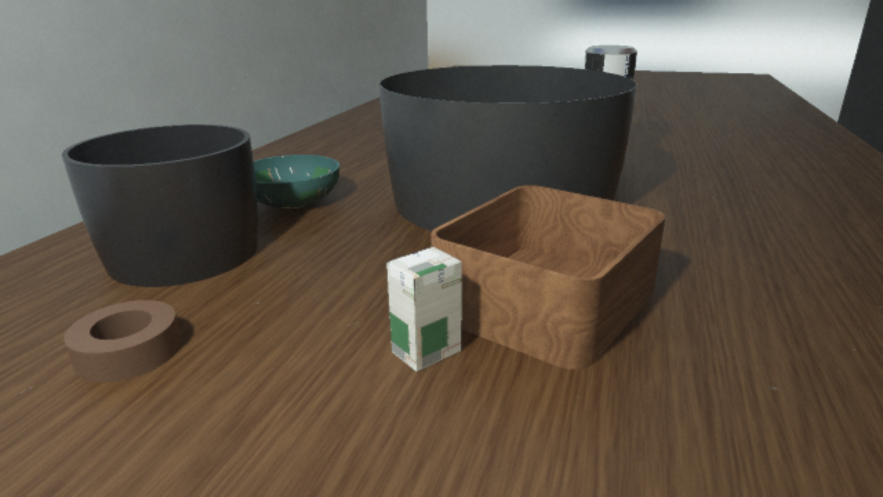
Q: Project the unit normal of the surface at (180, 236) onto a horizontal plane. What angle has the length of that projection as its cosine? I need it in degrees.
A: 5
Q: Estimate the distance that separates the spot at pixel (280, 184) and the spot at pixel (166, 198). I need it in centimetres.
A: 14
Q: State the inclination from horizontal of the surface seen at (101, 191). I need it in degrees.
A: 89
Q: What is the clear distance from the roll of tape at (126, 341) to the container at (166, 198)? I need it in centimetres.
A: 5
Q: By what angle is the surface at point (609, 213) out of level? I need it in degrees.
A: 90
